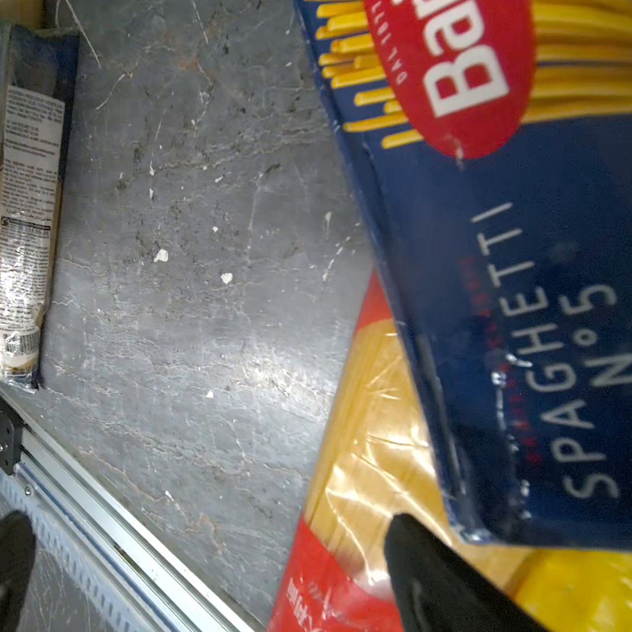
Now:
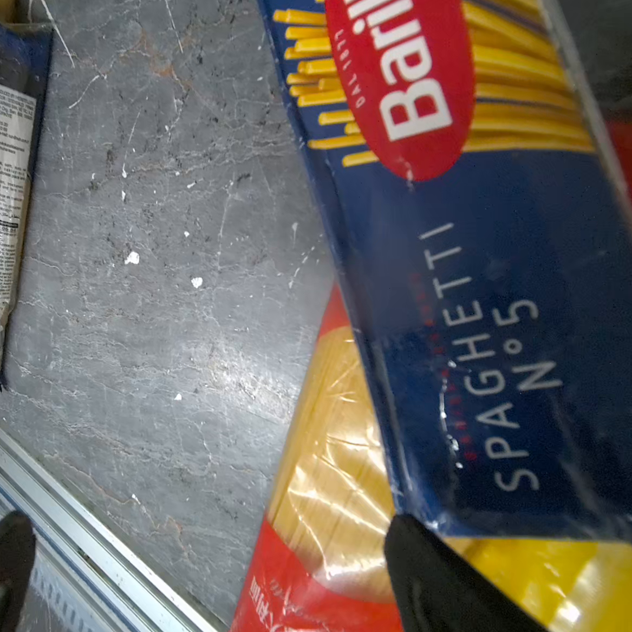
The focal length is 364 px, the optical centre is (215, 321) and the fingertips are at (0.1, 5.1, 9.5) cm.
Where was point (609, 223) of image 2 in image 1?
out of view
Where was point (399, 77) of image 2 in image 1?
[446, 47]
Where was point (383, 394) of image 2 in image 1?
[431, 391]
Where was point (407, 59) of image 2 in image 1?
[455, 26]
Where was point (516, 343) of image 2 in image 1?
[590, 333]
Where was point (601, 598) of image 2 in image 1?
out of view
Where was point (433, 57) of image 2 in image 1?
[485, 21]
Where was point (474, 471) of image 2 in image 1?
[539, 476]
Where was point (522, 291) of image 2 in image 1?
[596, 275]
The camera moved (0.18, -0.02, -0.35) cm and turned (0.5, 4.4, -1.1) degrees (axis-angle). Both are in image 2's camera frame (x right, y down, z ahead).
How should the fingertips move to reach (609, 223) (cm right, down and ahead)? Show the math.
Match in image 1: out of view, so can't triangulate
Estimated depth ≈ 8.7 cm
Right of the camera ≈ 9.5 cm
Down from the camera ≈ -2.2 cm
From the fingertips = (right, down, depth) - fingertips = (9.5, -2.2, 8.7) - (0.1, 5.1, 9.5) = (9.4, -7.3, -0.8) cm
Between the fingers? no
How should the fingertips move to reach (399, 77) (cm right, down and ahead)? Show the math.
Match in image 1: (446, 47)
Lens distortion: small
Corrected for the turn = (446, 47) rotated by (-0.5, -4.4, 1.1) degrees = (412, 68)
Parallax in x = 412 - 399 = 13 px
Pixels from centre = 412 - 215 = 197 px
Depth = (focal length · move right - pixels from centre · move ahead) / parallax = (364 · 0.18 - 197 · (-0.35)) / 13 = (65.52 - (-68.95)) / 13 = 134.47 / 13 = 10.3 cm
Right of the camera ≈ 5.3 cm
Down from the camera ≈ -6.4 cm
From the fingertips = (right, down, depth) - fingertips = (5.3, -6.4, 10.3) - (0.1, 5.1, 9.5) = (5.2, -11.5, 0.8) cm
Between the fingers? no
